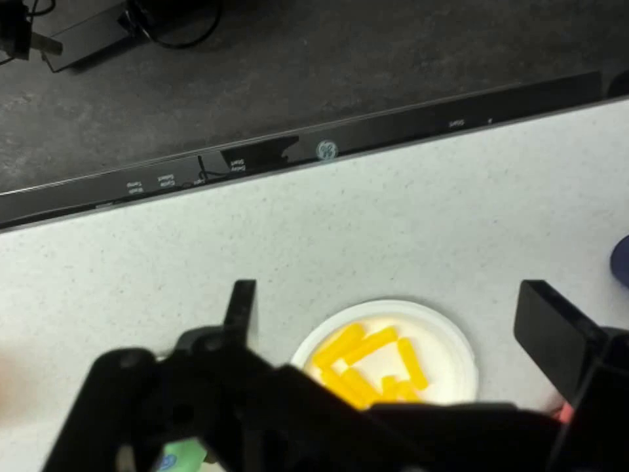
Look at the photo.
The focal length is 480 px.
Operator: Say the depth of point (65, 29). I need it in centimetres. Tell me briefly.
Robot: Point (65, 29) sits 110.2 centimetres from the camera.
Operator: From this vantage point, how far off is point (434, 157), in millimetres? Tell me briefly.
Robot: From where the picture was taken, point (434, 157) is about 408 millimetres away.
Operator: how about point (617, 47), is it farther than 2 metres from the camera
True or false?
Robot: False.
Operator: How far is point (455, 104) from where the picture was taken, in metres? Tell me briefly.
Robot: Point (455, 104) has a depth from the camera of 0.462 metres.
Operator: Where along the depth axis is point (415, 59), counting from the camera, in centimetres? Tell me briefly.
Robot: Point (415, 59) appears at a camera distance of 124.9 centimetres.
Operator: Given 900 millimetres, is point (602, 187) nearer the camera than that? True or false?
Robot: True.
